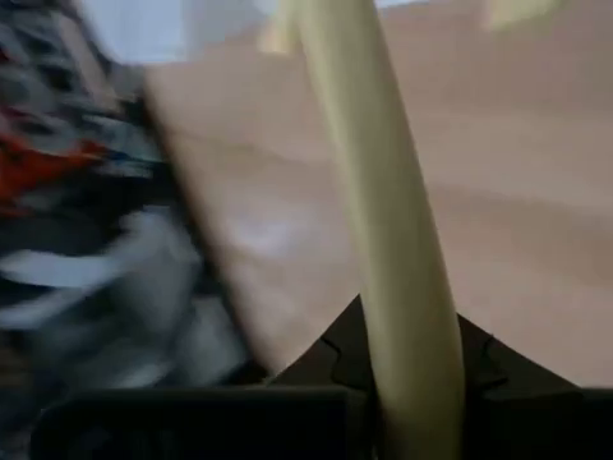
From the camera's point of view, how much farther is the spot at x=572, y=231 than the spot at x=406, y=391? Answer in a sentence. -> That's about 144 millimeters.
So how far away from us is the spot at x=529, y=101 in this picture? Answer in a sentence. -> That's 193 millimeters.
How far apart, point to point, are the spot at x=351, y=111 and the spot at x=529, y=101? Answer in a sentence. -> That's roughly 169 millimeters.
